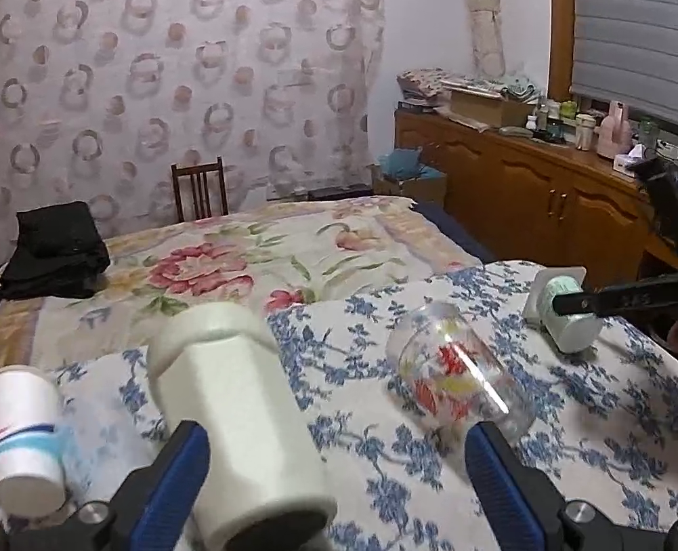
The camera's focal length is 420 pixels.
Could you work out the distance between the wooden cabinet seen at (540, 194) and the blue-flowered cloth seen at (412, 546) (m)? 1.49
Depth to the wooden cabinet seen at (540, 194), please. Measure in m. 1.41
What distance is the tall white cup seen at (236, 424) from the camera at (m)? 0.18
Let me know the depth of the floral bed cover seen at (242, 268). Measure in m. 1.04
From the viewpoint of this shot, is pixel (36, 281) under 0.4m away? no
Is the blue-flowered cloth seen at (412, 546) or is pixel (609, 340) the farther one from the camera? pixel (609, 340)
